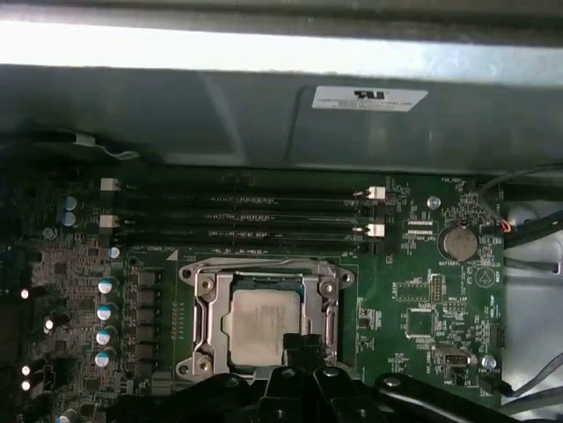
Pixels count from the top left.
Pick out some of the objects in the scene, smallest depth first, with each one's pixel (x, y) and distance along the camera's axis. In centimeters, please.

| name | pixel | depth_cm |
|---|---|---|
| black cable | [546, 403] | 16.8 |
| black cable | [484, 189] | 19.4 |
| silver CPU processor | [244, 308] | 19.7 |
| black RAM slot | [135, 239] | 20.3 |
| black RAM slot | [149, 225] | 20.4 |
| black RAM slot | [209, 233] | 20.5 |
| black RAM slot | [232, 203] | 20.6 |
| black RAM slot | [300, 216] | 20.6 |
| black RAM slot | [175, 189] | 20.7 |
| green motherboard | [425, 300] | 20.8 |
| black cable | [541, 227] | 21.9 |

